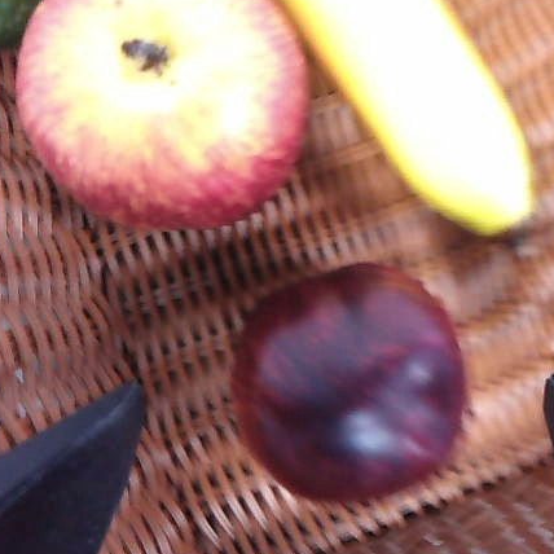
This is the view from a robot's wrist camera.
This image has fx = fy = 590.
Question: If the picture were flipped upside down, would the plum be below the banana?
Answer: no

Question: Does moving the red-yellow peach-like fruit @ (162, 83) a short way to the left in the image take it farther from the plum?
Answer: yes

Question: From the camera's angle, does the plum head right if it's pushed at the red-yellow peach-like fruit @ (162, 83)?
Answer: no

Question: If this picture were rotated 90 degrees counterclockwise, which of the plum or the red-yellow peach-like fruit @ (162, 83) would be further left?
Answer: the red-yellow peach-like fruit

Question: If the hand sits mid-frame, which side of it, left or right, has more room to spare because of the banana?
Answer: left

